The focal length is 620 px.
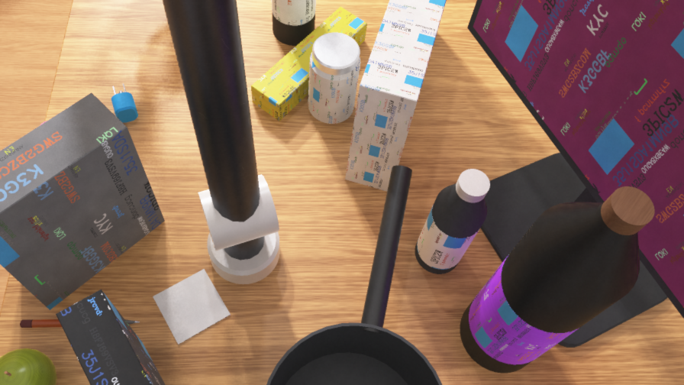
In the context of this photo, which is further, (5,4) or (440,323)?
(5,4)

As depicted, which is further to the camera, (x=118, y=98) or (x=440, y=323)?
(x=118, y=98)

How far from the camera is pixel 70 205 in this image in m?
0.575

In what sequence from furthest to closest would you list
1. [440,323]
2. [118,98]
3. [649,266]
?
1. [118,98]
2. [440,323]
3. [649,266]

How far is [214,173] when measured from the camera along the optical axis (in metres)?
0.533

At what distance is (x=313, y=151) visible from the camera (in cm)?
79.2

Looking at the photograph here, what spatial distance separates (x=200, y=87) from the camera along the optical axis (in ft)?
1.448

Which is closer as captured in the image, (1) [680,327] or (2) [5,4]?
(1) [680,327]

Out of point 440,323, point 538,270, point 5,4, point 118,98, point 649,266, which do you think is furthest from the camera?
point 5,4

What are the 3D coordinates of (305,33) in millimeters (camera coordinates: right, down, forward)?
(-50, -220, 862)

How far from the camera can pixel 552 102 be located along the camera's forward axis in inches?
26.44

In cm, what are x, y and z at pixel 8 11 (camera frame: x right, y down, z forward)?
(-108.1, -58.5, 200.9)

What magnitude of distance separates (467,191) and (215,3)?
0.303m

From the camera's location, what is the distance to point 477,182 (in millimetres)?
589

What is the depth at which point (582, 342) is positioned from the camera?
0.687m

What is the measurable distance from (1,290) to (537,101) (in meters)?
1.437

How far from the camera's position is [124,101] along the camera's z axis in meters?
0.772

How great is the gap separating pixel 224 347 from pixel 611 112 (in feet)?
1.511

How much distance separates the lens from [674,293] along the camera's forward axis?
60.6 centimetres

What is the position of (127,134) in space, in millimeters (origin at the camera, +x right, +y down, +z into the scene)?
(-197, -53, 568)

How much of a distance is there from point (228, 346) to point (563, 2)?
49.0 centimetres

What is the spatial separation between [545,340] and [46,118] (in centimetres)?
64.5

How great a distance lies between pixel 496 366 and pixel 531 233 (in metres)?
0.221
